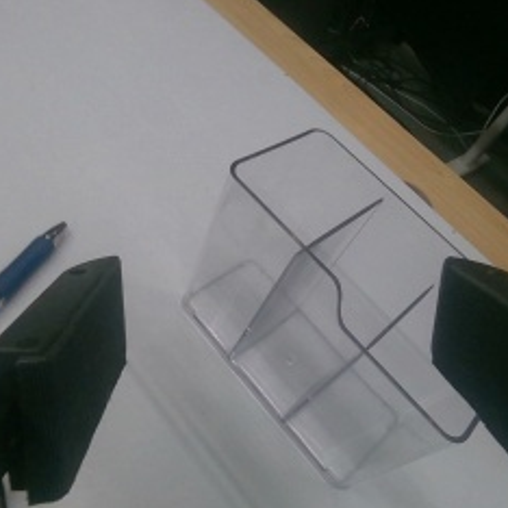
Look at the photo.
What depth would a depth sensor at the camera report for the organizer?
The organizer has a depth from the camera of 17.8 centimeters.
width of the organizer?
Edge to edge, the organizer spans 12.1 centimeters.
